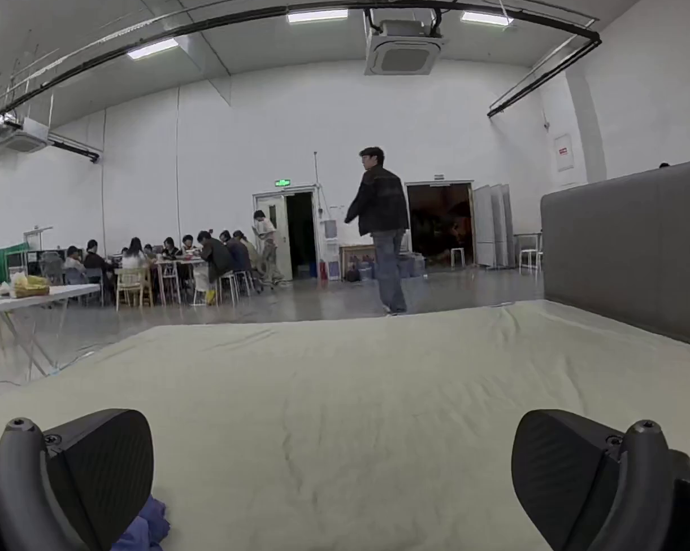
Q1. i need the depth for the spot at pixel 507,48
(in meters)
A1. 5.991 meters.

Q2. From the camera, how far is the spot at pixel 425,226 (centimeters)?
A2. 767.3 centimeters.

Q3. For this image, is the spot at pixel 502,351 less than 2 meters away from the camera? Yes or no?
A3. Yes.

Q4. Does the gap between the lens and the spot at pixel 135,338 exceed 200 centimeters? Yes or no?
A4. No.

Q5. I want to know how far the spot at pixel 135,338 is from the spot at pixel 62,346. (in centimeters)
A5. 241.3 centimeters.

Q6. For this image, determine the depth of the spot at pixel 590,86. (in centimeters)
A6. 556.1 centimeters.

